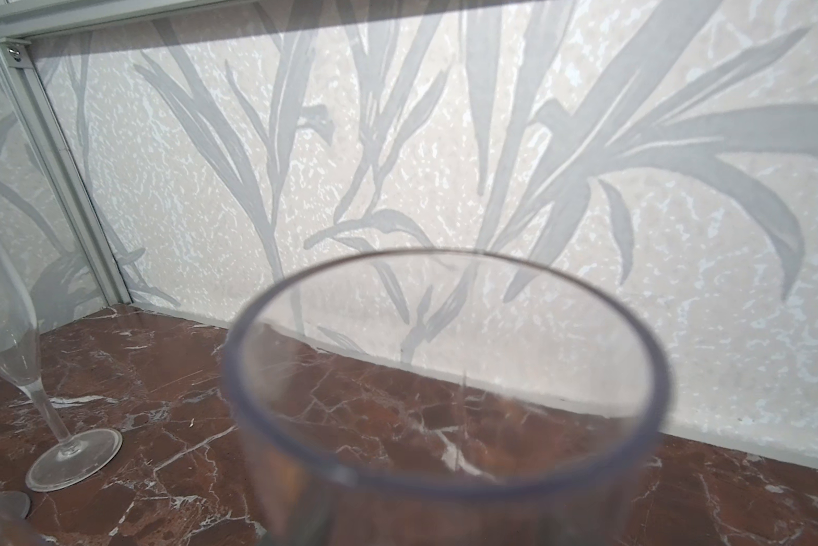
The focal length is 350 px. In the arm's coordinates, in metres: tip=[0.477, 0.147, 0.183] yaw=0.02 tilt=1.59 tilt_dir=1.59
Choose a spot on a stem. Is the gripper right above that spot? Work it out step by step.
Stem: pixel (63, 432)
Spot straight below the gripper: below the picture
Error right in the picture ≈ -0.334 m
Error up in the picture ≈ 0.193 m
Picture right, in the arm's axes = (cos(yaw), sin(yaw)) = (cos(0.02), sin(0.02)) = (1.000, 0.020)
Picture up, in the arm's axes = (-sin(yaw), cos(yaw)) = (-0.020, 1.000)
Move = error right * picture right + error up * picture up = -0.334 * (1.000, 0.020) + 0.193 * (-0.020, 1.000) = (-0.338, 0.186) m
Target = tip + move = (0.477, 0.147) + (-0.338, 0.186) = (0.139, 0.333) m
Distance to move = sqrt((-0.338)^2 + 0.186^2) = 0.386 m
Lined up (within 0.02 m)? 0.386 >= 0.02, so no
